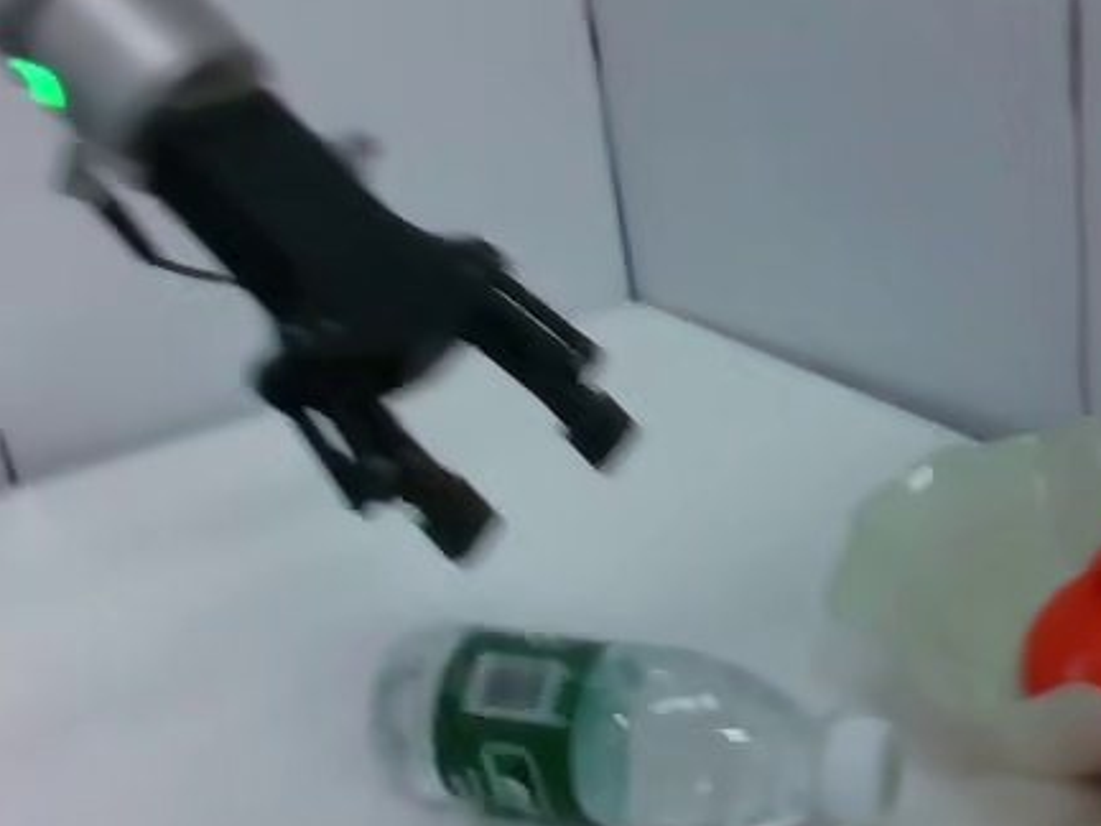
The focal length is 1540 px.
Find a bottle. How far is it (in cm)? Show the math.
Position in the image: (587, 735)
Edges: (377, 716), (899, 768)
Apparent span = √((899 - 377)² + (768 - 716)²) = 525 px
Actual span ≈ 18.2 cm
Depth = focal length · actual span / apparent span = 1540 · 18.2 / 525 = 53.4 cm
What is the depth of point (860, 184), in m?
0.806
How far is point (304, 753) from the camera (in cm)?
59.2
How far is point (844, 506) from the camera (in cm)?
72.8
